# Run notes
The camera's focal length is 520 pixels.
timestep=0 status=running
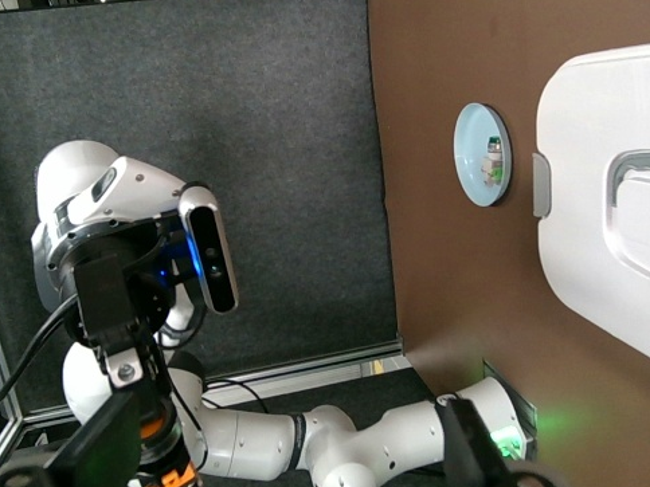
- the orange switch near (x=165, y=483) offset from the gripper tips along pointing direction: 18.1 cm
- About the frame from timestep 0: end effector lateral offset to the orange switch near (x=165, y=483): 10.3 cm left
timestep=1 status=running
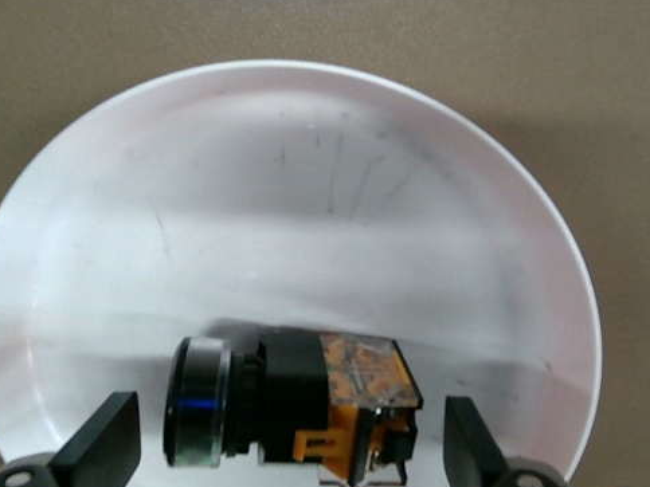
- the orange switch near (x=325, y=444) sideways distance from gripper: 0.9 cm right
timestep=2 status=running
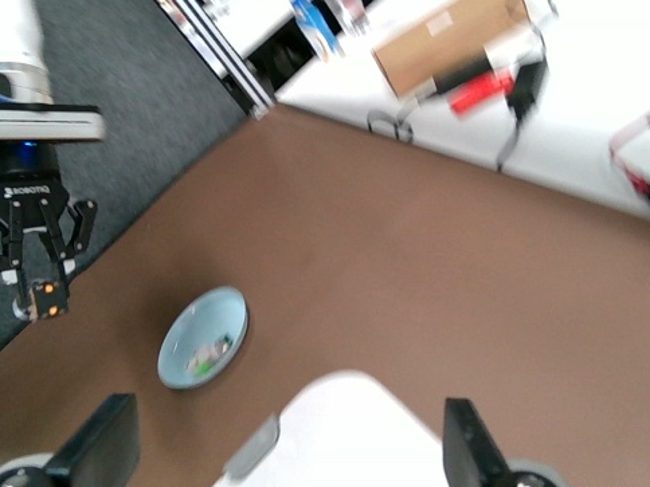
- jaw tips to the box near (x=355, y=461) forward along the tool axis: 22.8 cm
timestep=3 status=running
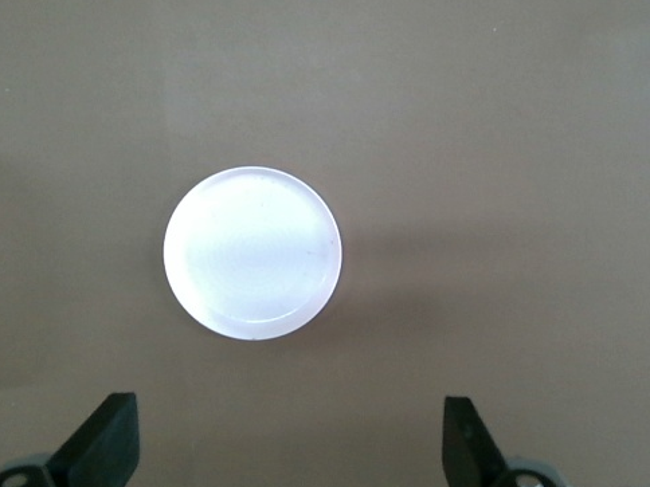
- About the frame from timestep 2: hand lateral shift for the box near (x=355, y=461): 3.2 cm right
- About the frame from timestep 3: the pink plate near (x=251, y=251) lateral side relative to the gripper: Left
